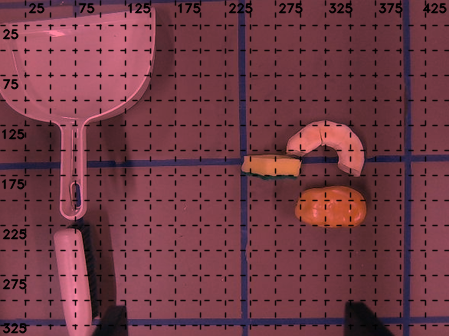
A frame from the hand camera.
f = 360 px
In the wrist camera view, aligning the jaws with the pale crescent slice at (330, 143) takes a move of 15.6 centimetres right and 8.0 centimetres up.
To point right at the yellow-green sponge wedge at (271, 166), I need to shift 6.9 centimetres right and 4.9 centimetres up.
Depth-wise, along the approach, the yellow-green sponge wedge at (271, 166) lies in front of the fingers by 32.1 centimetres.
